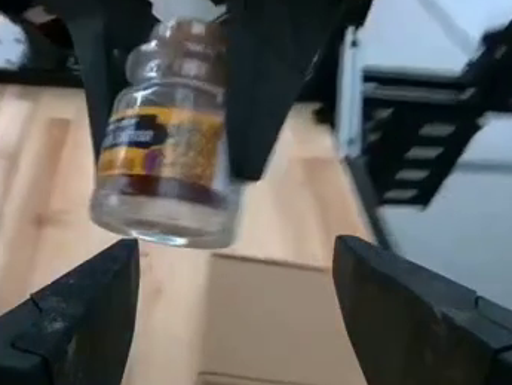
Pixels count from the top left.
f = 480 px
The end effector points straight at the pale spice jar located at x=162, y=147 after shifting 1.9 centimetres left and 2.0 centimetres up.
Along the gripper's pointing direction, the pale spice jar located at x=162, y=147 lies ahead of the fingertips by 2.1 centimetres.
